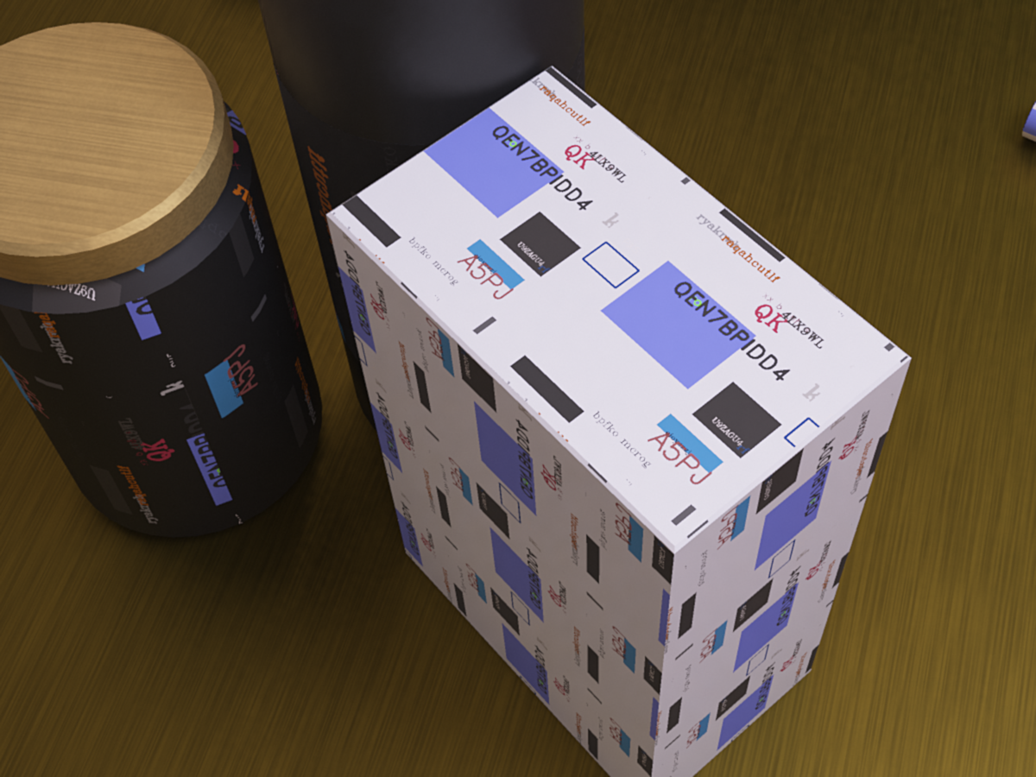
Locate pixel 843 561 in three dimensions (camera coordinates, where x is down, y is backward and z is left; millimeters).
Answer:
(42, -368, -80)

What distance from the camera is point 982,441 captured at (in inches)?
18.42

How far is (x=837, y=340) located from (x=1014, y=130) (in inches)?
10.94

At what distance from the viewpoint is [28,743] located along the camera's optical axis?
16.86 inches

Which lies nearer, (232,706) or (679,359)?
(679,359)

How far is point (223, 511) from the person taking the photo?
44.8 centimetres

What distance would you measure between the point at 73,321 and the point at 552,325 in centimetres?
12.7

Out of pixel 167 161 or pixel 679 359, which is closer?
pixel 679 359

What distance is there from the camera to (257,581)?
1.485ft

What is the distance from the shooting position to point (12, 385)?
495 millimetres

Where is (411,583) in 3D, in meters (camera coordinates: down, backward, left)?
(0.058, -0.450, 0.032)

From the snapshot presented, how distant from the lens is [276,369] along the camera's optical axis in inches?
16.58

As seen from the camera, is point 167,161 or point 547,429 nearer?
point 547,429

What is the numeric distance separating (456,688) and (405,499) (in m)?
0.060

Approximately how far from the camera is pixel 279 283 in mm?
410

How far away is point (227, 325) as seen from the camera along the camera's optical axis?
38.7 centimetres

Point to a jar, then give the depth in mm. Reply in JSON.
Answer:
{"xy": [147, 283], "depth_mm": 358}

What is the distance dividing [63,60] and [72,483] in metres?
0.152
